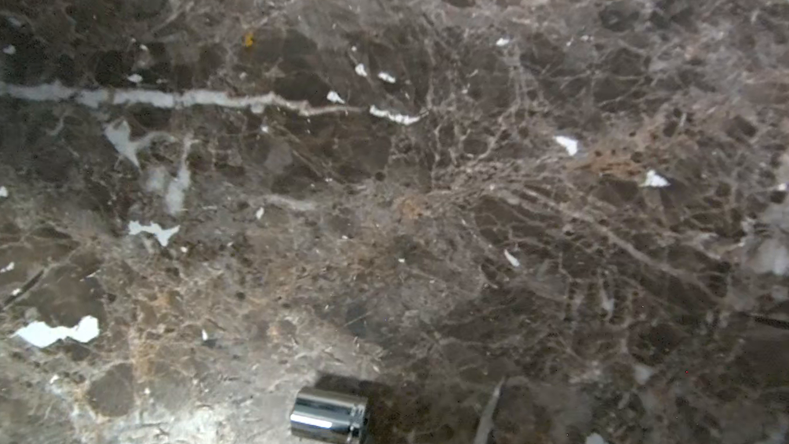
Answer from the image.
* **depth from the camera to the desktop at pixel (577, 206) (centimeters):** 12
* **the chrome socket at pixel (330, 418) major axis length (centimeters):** 2
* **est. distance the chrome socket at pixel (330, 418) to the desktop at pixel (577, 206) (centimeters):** 10
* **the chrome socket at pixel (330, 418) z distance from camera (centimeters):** 11
